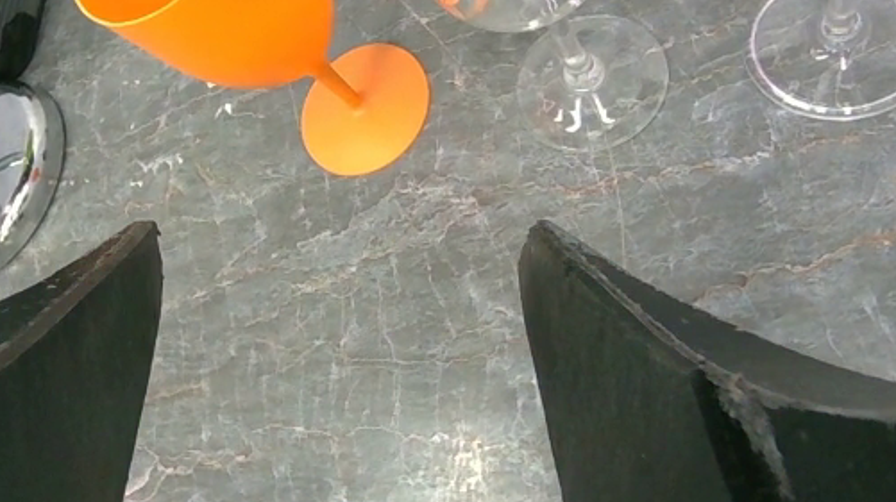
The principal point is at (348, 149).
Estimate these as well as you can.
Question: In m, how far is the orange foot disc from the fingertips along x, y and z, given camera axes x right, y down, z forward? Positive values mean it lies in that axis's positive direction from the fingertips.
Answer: (0.008, -0.023, 0.249)

